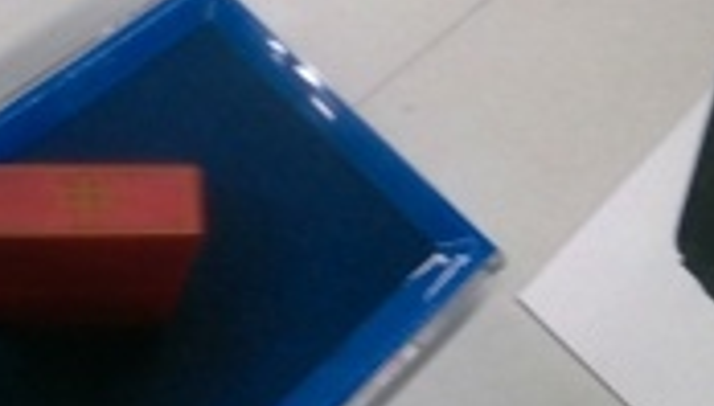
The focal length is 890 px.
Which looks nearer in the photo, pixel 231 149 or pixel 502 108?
pixel 231 149

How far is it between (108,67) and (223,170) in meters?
0.031

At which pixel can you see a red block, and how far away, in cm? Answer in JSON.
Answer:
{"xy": [80, 235], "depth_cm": 11.8}

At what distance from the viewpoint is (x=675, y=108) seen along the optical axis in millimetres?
226

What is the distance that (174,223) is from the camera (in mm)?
122

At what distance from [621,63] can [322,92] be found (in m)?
0.084

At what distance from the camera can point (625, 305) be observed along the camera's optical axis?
20.0 centimetres

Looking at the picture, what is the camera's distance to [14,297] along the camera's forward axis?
13.5 cm

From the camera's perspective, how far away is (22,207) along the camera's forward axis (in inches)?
4.63

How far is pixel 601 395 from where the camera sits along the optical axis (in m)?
0.190

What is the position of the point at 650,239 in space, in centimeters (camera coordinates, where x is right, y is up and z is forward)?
(6.2, -0.8, 20.8)

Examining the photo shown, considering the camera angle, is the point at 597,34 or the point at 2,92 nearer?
the point at 2,92

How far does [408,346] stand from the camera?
166mm

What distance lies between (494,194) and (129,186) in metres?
0.100

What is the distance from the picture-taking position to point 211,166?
0.171 metres

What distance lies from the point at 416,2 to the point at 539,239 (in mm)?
64

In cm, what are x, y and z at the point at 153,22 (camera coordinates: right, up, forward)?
(-4.1, 3.7, 17.5)
